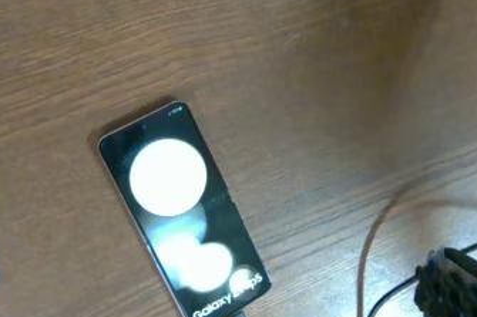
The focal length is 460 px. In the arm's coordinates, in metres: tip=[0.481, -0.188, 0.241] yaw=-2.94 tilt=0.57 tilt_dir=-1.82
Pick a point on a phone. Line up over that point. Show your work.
Phone: pixel (154, 152)
Going straight down, the gripper lands at: (123, 170)
Error right in the picture ≈ 0.021 m
Error up in the picture ≈ 0.013 m
Picture right, in the arm's axes = (cos(yaw), sin(yaw)) = (cos(-2.94), sin(-2.94)) = (-0.980, -0.200)
Picture up, in the arm's axes = (-sin(yaw), cos(yaw)) = (0.200, -0.980)
Move = error right × picture right + error up × picture up = 0.021 × (-0.980, -0.200) + 0.013 × (0.200, -0.980) = (-0.018, -0.017) m
Goal = tip + move = (0.481, -0.188) + (-0.018, -0.017) = (0.463, -0.205) m
Length of the move = √((-0.018)² + (-0.017)²) = 0.025 m
Already lined up (within 0.02 m)? 0.025 ≥ 0.02, so no
